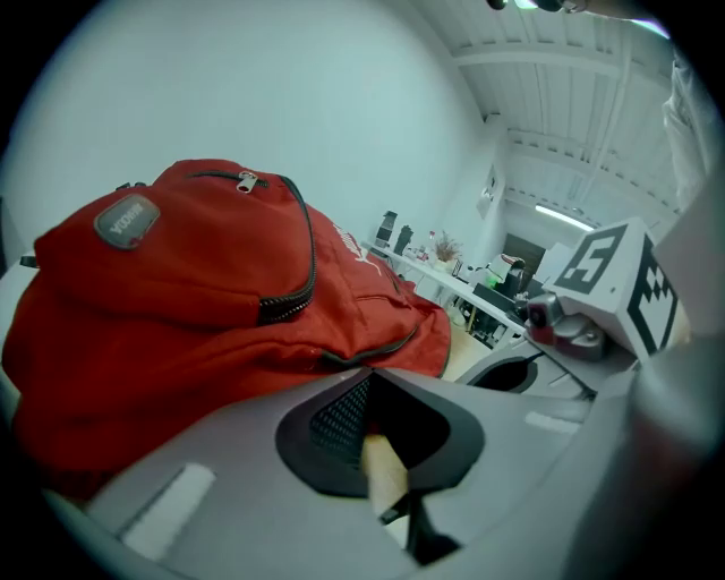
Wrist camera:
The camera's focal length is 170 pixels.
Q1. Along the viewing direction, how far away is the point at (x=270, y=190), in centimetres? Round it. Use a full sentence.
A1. From the viewpoint of this photo, the point at (x=270, y=190) is 14 centimetres away.

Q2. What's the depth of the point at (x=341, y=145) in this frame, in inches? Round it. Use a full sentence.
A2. The distance between the lens and the point at (x=341, y=145) is 30 inches.

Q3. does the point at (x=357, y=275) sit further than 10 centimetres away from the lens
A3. yep

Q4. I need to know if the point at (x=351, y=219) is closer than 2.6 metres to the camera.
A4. yep

